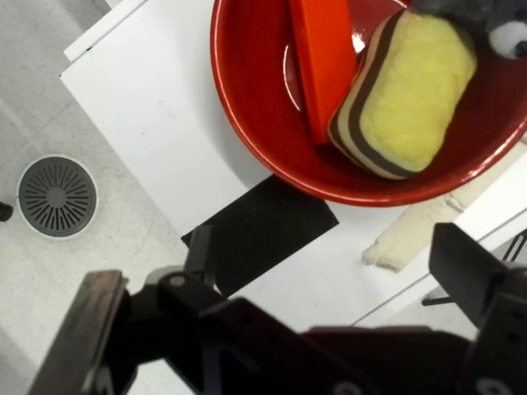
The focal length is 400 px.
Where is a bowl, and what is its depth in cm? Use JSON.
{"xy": [253, 59], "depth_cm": 22.6}
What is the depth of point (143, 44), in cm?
25.7
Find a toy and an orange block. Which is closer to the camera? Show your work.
Toy: at (392, 117), depth ≈ 18.1 cm
Orange block: at (321, 23), depth ≈ 22.0 cm
Depths: 18.1 < 22.0
Answer: toy
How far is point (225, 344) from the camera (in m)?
0.09
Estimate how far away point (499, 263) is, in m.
0.13
